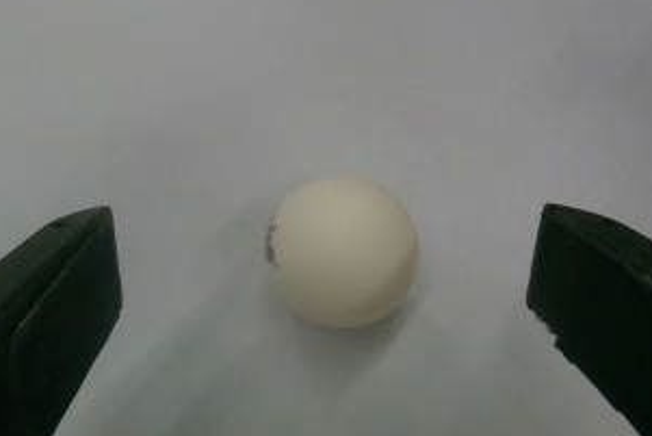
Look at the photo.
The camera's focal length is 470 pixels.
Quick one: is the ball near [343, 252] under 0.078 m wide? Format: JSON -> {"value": true}
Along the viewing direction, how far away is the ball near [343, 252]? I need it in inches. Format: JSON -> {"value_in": 4.3}
